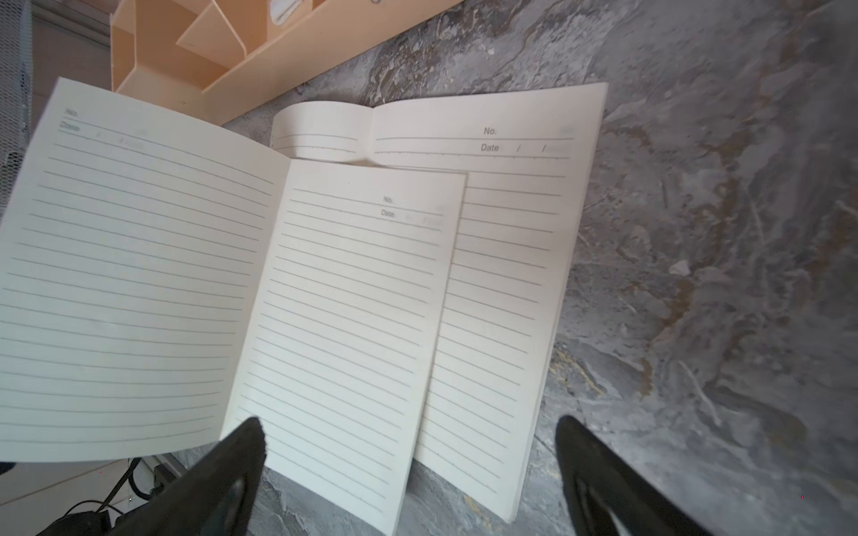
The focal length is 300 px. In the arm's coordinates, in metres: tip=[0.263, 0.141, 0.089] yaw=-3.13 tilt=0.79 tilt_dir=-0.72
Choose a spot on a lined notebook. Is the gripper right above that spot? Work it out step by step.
Lined notebook: at (519, 140)
Going straight down, the gripper lands at: (504, 370)
Offset right in the image ~ 0.009 m
Offset up in the image ~ 0.112 m
Image right, in the arm's axes = (cos(yaw), sin(yaw)) = (cos(-3.13), sin(-3.13)) = (-1.000, -0.012)
Image up, in the arm's axes = (-sin(yaw), cos(yaw)) = (0.012, -1.000)
Move = offset right * image right + offset up * image up = 0.009 * (-1.000, -0.012) + 0.112 * (0.012, -1.000) = (-0.008, -0.112) m
Target = tip + move = (0.263, 0.141) + (-0.008, -0.112) = (0.255, 0.029) m
Length of the move = sqrt((-0.008)**2 + (-0.112)**2) = 0.112 m
Lined up (within 0.02 m)? 0.112 >= 0.02, so no
